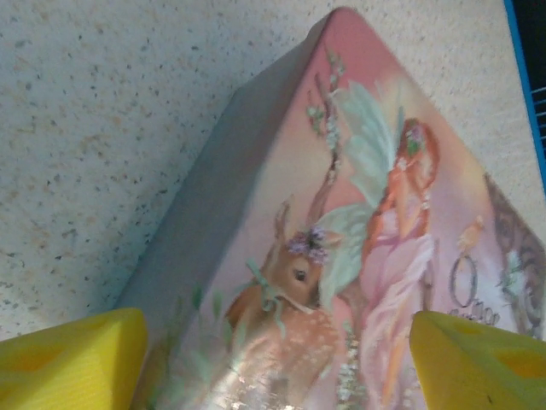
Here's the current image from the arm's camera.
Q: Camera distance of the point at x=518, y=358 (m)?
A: 0.069 m
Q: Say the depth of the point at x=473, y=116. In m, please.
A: 0.379 m
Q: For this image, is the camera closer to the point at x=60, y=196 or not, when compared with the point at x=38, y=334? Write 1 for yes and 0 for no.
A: 0
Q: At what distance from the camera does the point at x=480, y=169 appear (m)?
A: 0.191 m
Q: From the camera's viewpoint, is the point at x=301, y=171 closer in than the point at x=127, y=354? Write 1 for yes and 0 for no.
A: 0
